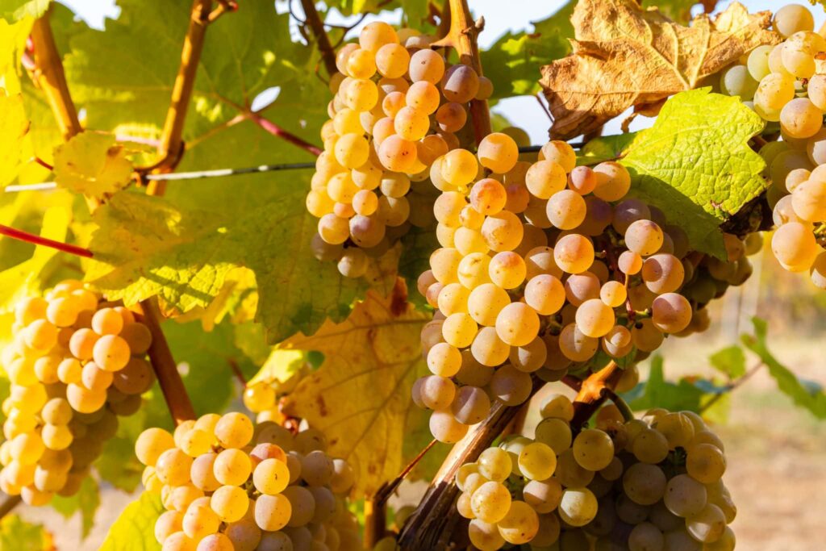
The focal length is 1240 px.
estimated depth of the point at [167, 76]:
0.605 metres.
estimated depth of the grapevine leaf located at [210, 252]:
0.487 metres.
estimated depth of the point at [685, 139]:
0.412 metres.
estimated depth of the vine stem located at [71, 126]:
0.533 metres.
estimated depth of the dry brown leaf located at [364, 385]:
0.526 metres.
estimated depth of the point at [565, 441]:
0.436 metres.
